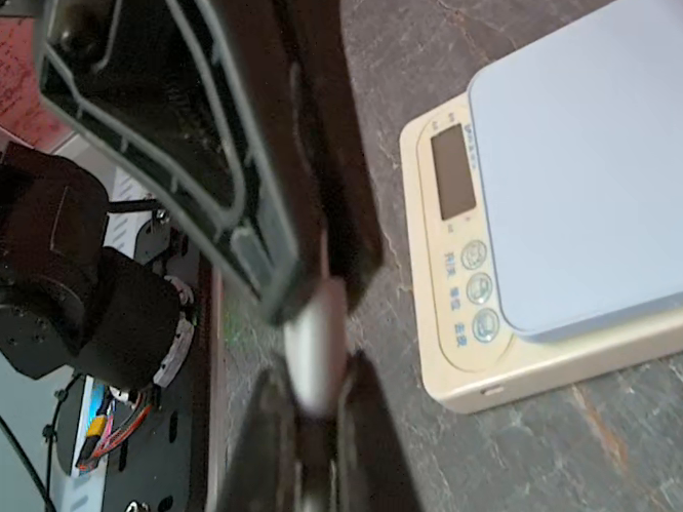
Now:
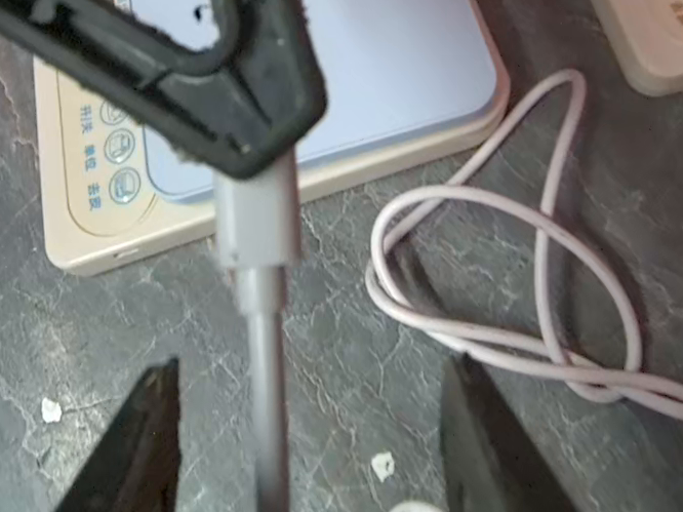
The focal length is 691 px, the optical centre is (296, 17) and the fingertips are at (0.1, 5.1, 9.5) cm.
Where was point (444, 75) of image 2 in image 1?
out of view
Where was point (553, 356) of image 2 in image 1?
out of view
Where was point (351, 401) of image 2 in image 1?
out of view
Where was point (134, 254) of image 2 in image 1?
[502, 395]
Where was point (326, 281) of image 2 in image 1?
out of view
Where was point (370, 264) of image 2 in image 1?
out of view
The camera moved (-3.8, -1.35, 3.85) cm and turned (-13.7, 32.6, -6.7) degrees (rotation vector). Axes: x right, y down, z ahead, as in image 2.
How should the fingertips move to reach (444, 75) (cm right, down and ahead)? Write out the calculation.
Same point in image 1: out of view, so can't triangulate
Estimated depth ≈ 23.4 cm
Right of the camera ≈ 5.0 cm
Down from the camera ≈ 1.8 cm
From the fingertips = (right, down, depth) − fingertips = (5.0, 1.8, 23.4) − (0.1, 5.1, 9.5) = (4.9, -3.3, 13.9) cm
Would closing now pinch that exact spot? no
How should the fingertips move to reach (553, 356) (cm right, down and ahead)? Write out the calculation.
Same point in image 1: out of view, so can't triangulate
Estimated depth ≈ 21.1 cm
Right of the camera ≈ 7.9 cm
Down from the camera ≈ 9.7 cm
From the fingertips = (right, down, depth) − fingertips = (7.9, 9.7, 21.1) − (0.1, 5.1, 9.5) = (7.8, 4.6, 11.6) cm
Would closing now pinch that exact spot? no
